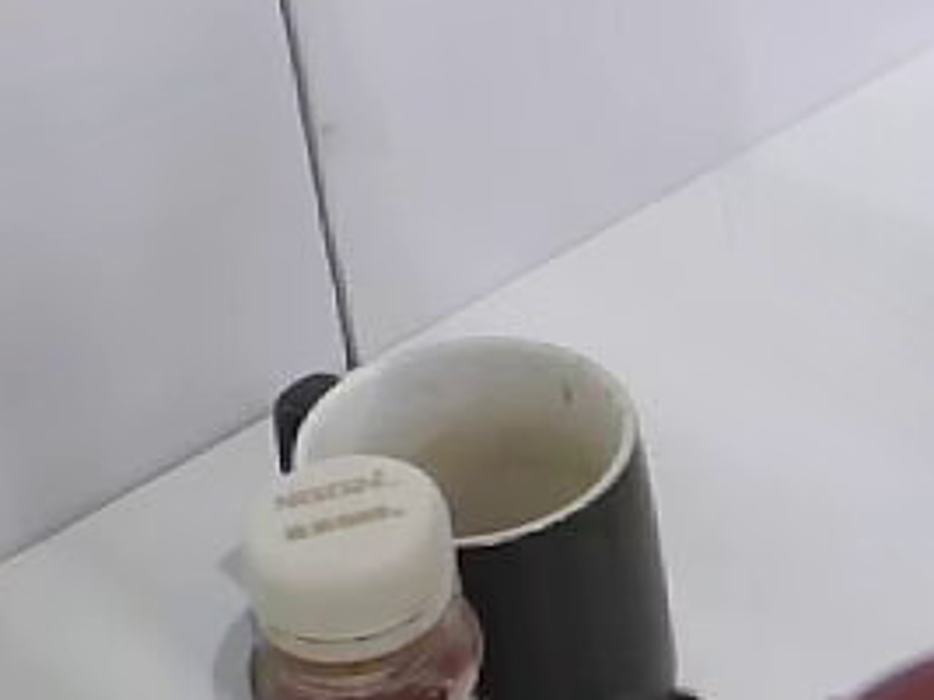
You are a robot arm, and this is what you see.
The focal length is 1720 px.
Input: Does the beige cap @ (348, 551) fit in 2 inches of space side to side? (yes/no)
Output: yes
